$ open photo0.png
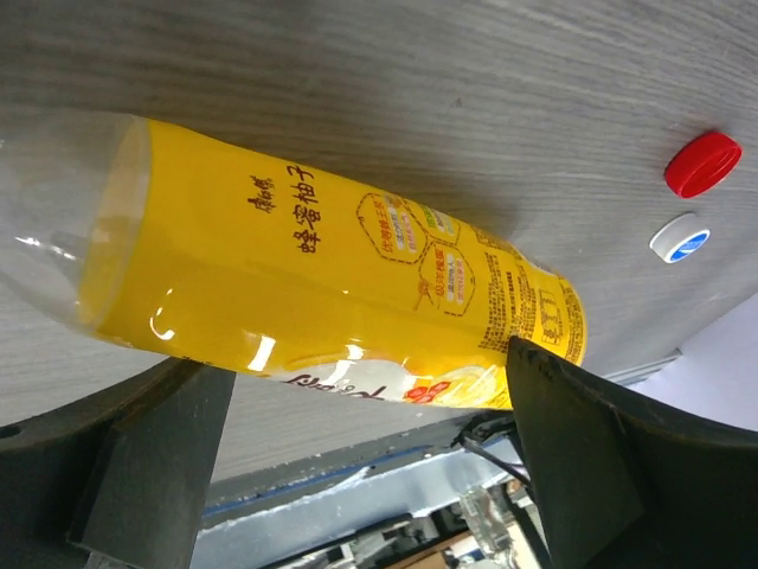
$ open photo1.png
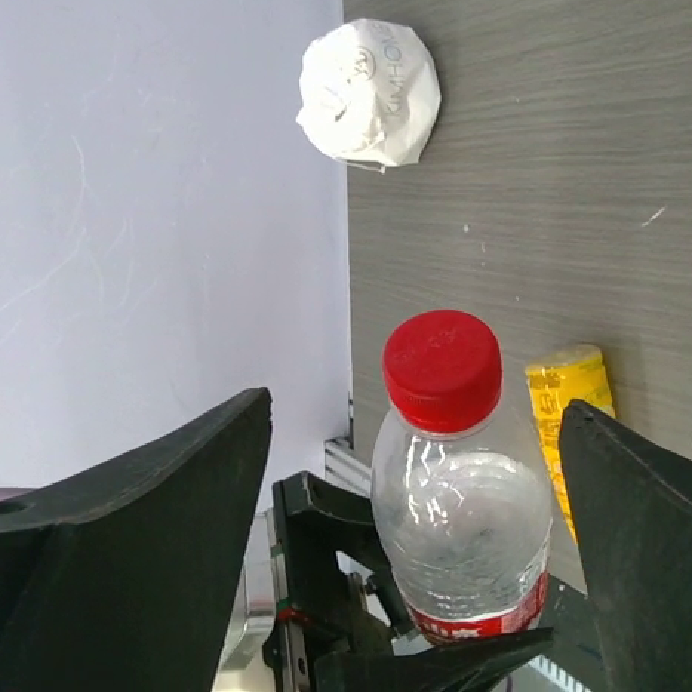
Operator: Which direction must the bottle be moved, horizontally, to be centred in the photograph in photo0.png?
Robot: Right.
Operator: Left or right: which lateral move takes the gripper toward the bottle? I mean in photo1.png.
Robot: Right.
